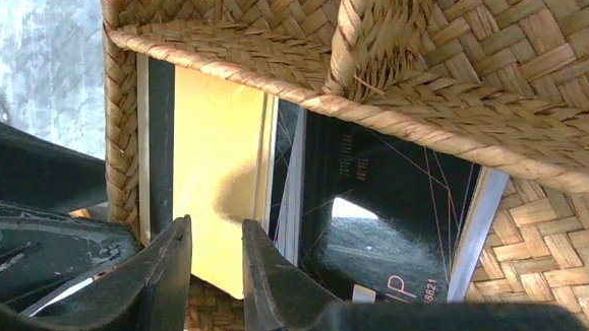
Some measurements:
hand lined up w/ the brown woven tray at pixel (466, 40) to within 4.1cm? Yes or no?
no
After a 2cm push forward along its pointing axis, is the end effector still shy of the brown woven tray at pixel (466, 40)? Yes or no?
yes
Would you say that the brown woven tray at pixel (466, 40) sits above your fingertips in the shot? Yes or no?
yes
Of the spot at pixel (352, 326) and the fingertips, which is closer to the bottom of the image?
the spot at pixel (352, 326)
